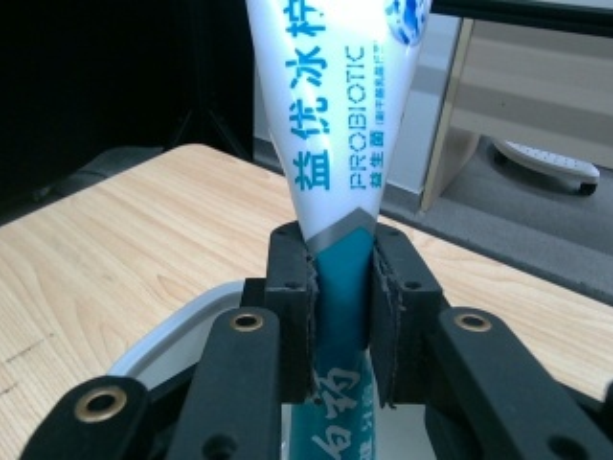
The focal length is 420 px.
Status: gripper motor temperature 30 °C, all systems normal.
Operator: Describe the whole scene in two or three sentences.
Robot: A black gripper holds a white and teal tube with Chinese lettering and the word PROBIOTIC printed on it. Below it is a pale, rounded container on a light wood-grain tabletop. In the background there is a dark area on the left and grey flooring with some furniture on the right.
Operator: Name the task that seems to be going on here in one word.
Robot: Grasping
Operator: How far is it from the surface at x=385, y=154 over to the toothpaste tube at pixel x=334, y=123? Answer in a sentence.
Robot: The straight-line distance between the surface at x=385, y=154 and the toothpaste tube at pixel x=334, y=123 is 1.3 cm.
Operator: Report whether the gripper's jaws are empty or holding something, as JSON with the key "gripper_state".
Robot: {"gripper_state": "holding something"}
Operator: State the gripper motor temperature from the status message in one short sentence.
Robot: The gripper motor temperature is 30 °C.
